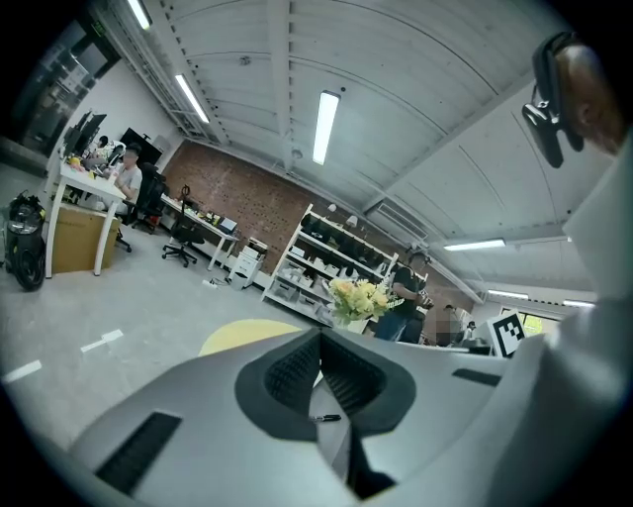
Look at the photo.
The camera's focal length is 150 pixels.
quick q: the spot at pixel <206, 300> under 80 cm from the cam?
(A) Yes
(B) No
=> (B) No
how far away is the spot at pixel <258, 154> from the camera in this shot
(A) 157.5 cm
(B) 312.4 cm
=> (B) 312.4 cm
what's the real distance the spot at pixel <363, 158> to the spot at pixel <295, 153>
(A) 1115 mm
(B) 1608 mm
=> (A) 1115 mm
